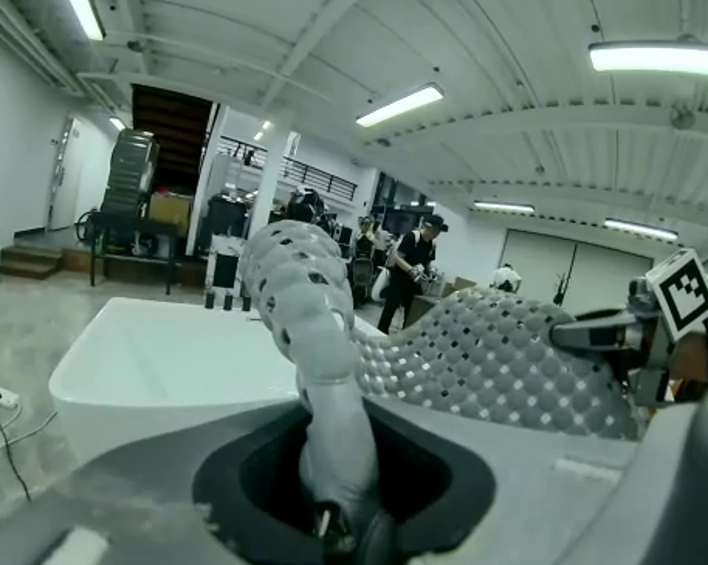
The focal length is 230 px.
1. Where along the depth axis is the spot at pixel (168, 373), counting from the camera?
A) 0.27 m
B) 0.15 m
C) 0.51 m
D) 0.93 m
C
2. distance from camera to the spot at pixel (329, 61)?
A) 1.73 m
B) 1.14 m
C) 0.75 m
A
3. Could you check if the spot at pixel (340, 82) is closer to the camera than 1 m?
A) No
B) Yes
A
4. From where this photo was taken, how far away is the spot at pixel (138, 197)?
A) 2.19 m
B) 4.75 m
A
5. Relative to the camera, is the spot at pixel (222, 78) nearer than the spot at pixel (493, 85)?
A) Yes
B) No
B
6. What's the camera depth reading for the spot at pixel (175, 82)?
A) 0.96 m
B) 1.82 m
B
